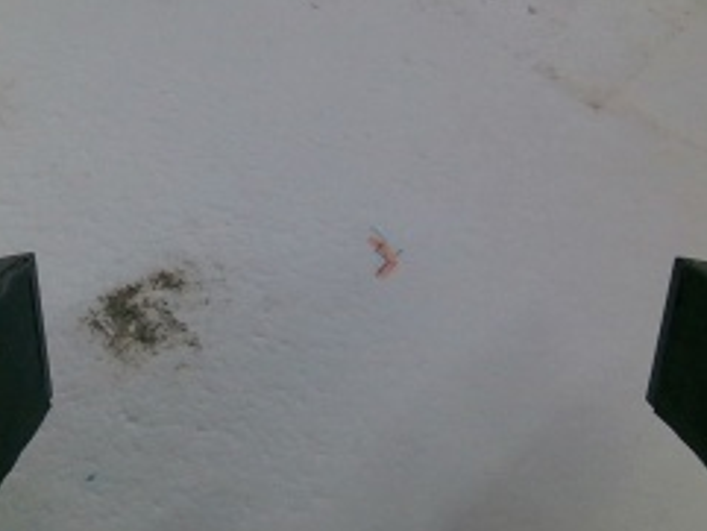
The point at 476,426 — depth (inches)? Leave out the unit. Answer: 5.2
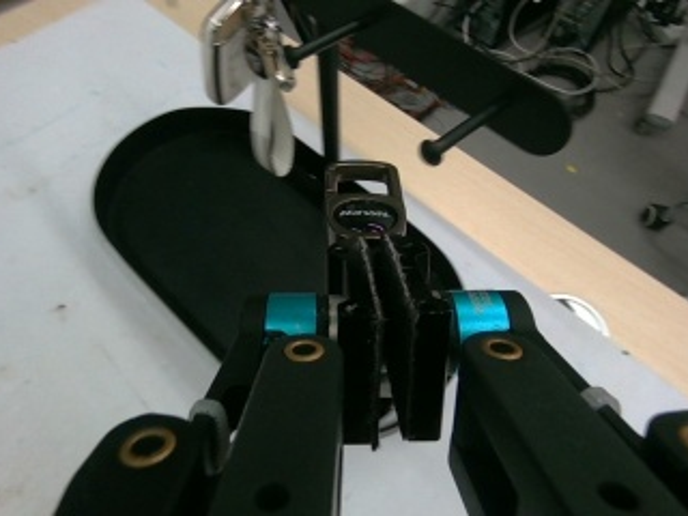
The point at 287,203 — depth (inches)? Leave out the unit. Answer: 14.2
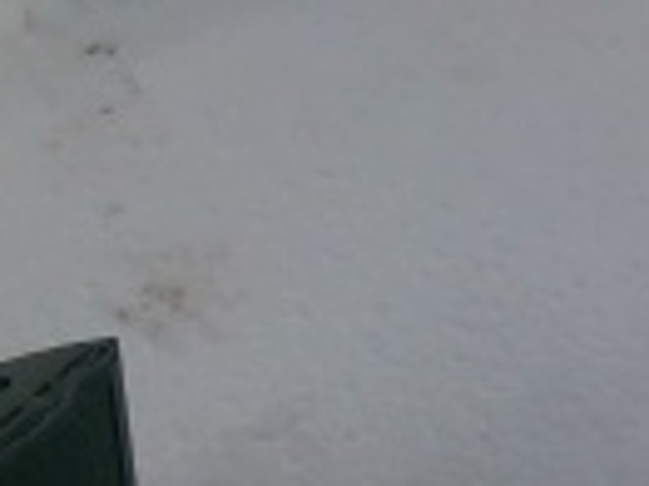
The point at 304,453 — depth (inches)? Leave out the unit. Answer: 5.9
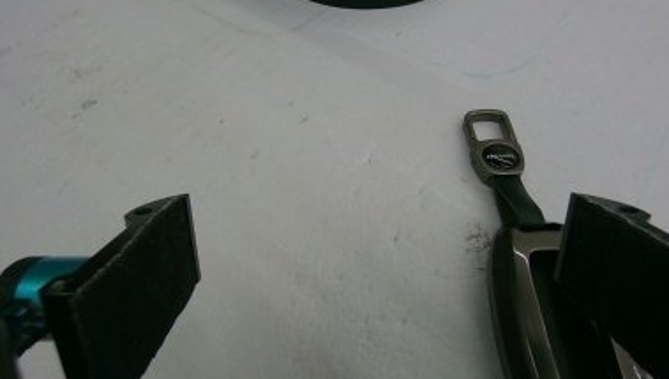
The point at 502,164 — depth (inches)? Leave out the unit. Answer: 6.5
